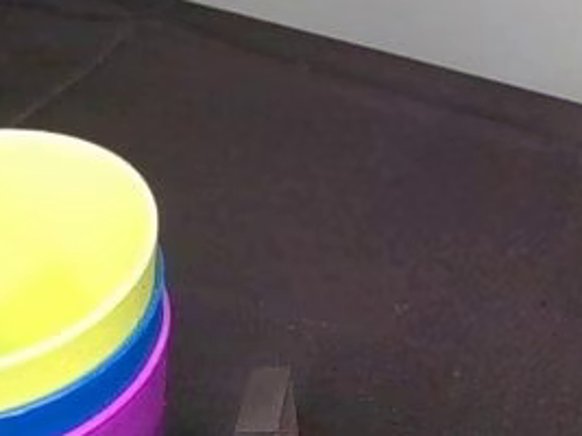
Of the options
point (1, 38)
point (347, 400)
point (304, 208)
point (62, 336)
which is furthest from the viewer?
point (1, 38)

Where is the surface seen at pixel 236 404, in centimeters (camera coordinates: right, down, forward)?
(-1.5, 5.4, 25.5)

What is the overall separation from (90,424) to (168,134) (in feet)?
0.73

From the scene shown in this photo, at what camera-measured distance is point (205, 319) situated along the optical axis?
282 mm

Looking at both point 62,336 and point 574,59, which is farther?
point 574,59

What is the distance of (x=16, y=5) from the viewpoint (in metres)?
0.45

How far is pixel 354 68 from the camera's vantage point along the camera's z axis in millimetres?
404

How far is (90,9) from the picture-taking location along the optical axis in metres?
0.45

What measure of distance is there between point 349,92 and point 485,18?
317mm

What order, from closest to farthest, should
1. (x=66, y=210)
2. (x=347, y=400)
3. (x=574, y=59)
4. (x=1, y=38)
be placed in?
(x=66, y=210)
(x=347, y=400)
(x=1, y=38)
(x=574, y=59)

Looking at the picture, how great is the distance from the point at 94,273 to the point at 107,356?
0.05 meters

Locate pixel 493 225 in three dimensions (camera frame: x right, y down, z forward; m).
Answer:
(0.077, 0.003, 0.317)

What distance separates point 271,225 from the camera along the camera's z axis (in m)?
0.32

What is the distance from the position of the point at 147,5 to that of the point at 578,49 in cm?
34.9

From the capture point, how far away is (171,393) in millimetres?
259

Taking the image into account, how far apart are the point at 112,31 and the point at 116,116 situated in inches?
2.95

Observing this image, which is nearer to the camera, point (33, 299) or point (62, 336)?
point (62, 336)

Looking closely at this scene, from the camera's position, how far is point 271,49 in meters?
0.42

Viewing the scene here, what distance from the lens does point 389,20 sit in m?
0.71

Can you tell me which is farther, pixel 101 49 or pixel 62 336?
pixel 101 49

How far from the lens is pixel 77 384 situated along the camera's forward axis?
0.469 feet

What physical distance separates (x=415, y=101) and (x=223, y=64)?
0.09 m

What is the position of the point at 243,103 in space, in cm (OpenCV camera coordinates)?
(-2.0, -5.0, 38.0)
